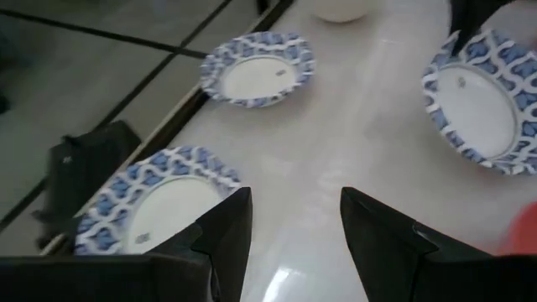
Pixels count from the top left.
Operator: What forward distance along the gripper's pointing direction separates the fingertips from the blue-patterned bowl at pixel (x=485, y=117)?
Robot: 19.3 centimeters
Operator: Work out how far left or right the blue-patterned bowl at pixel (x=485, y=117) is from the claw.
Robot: Right 22.3 centimeters
